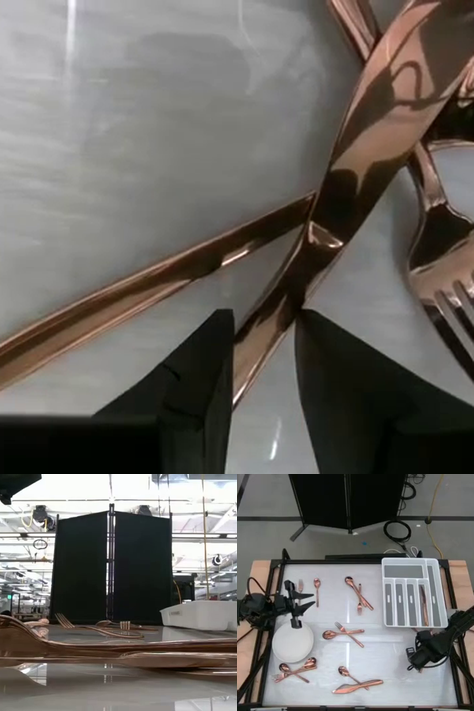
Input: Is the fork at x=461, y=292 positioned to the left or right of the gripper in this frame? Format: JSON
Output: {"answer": "right"}
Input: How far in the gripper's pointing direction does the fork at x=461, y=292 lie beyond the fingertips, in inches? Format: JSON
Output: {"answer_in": 0.7}
